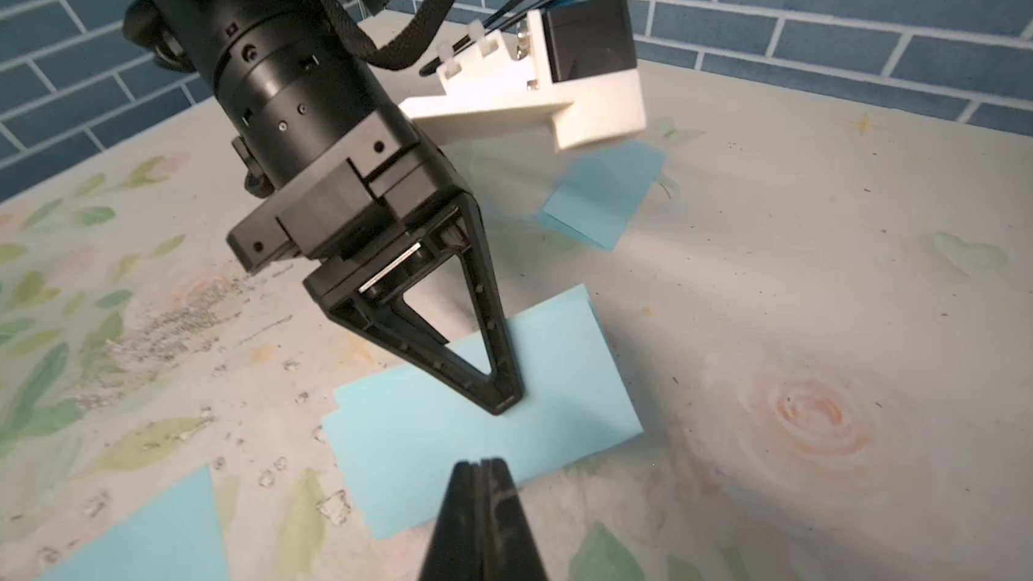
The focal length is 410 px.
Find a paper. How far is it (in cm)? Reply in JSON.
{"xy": [405, 427], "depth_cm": 16.6}
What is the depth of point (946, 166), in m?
0.303
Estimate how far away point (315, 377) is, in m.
0.249
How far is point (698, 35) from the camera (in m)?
0.449
